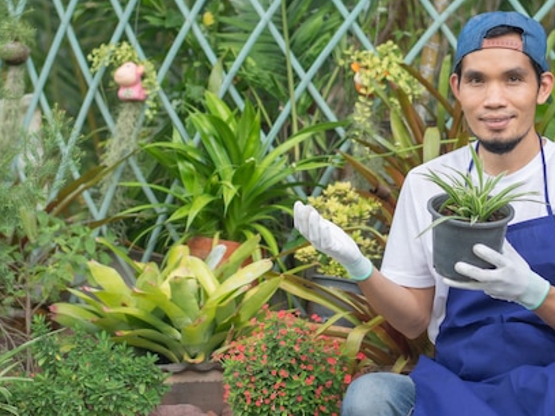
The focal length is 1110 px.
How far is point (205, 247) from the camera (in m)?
3.734
